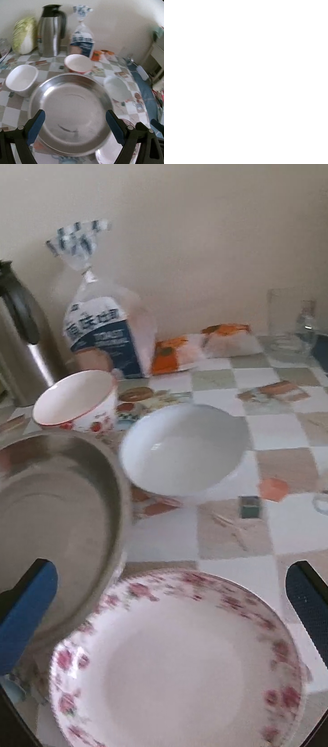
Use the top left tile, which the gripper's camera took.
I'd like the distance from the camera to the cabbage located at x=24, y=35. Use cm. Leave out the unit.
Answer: 27.9
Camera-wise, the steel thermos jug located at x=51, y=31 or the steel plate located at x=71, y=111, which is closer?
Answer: steel plate
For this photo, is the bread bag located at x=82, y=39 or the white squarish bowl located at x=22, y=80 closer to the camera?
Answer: white squarish bowl
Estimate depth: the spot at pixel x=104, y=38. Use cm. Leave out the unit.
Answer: 49.4
